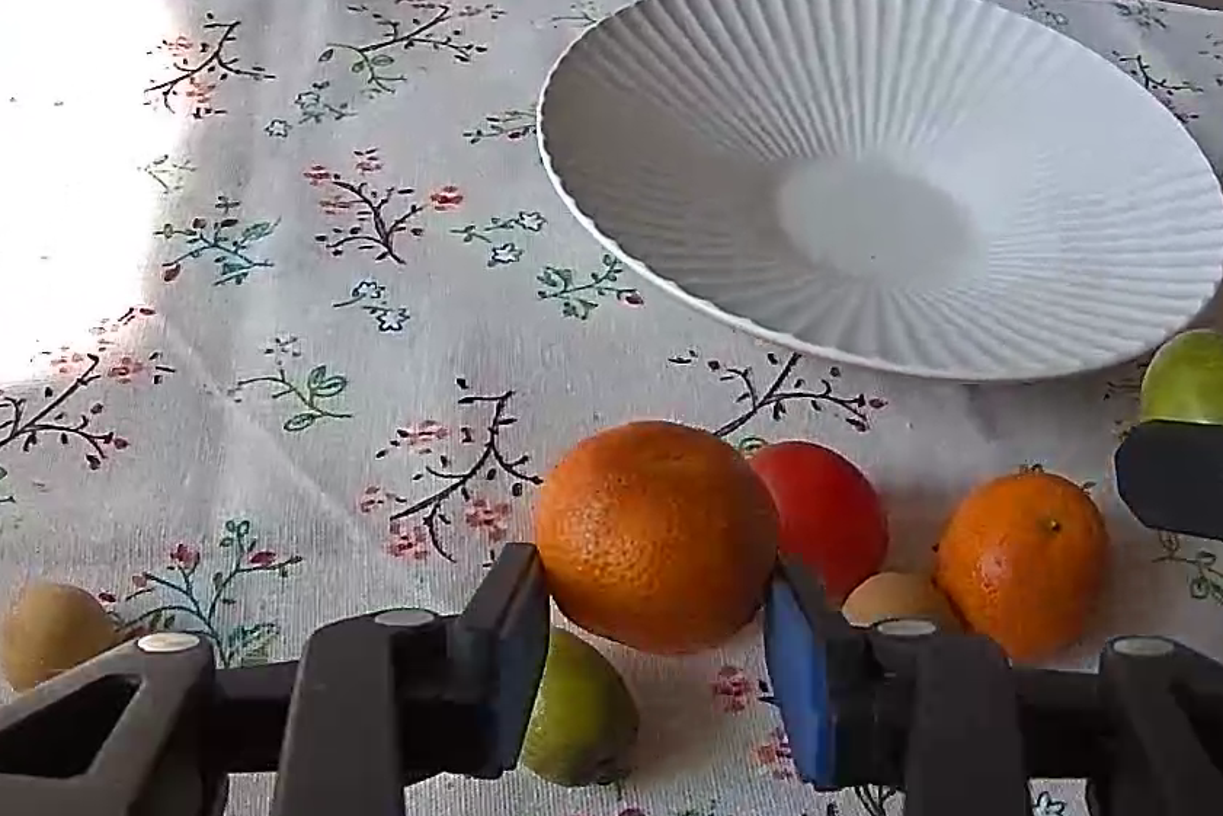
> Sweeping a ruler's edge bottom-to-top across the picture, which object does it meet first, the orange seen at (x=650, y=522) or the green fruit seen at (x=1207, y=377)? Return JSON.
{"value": "the orange"}
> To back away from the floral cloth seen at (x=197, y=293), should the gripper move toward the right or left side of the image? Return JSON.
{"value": "right"}
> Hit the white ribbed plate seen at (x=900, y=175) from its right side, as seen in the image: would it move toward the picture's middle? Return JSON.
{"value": "yes"}
